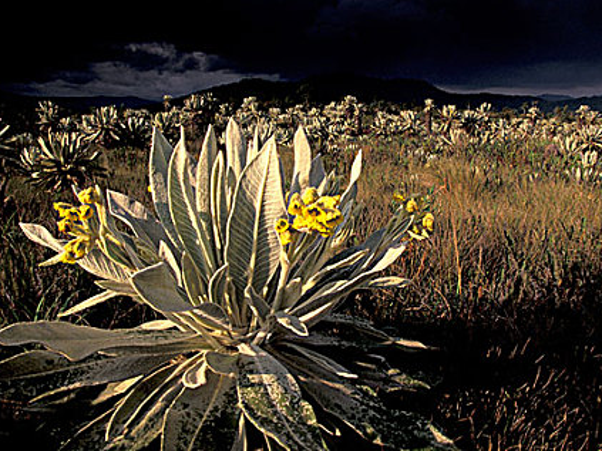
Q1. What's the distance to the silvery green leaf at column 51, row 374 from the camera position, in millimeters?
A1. Somewhere near 815 millimeters.

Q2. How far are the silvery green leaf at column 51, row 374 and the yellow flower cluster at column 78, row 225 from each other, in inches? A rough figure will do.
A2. 10 inches

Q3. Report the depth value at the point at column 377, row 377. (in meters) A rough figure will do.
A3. Estimated at 0.89 meters.

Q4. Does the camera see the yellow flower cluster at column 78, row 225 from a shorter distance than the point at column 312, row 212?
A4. no

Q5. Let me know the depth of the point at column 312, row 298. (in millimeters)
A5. Roughly 871 millimeters.

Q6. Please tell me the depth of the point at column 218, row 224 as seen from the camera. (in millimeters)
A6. 897 millimeters from the camera.

